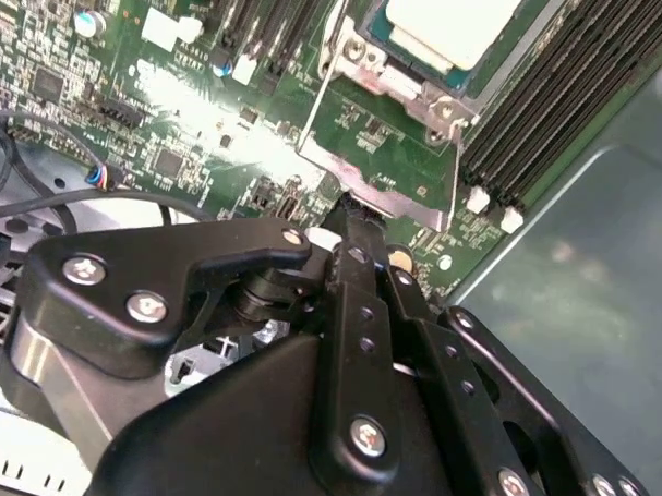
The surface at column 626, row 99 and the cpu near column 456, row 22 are 8.6 centimeters apart.
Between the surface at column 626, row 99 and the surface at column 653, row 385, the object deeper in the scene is the surface at column 653, row 385.
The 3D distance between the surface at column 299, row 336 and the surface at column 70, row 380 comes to 4.0 centimeters.
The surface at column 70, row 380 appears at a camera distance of 6.3 centimeters.
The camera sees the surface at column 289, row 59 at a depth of 17.8 centimeters.
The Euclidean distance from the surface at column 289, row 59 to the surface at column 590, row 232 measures 14.9 centimeters.
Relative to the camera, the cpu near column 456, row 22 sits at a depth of 16.5 centimeters.
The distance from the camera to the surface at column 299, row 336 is 8.6 centimeters.
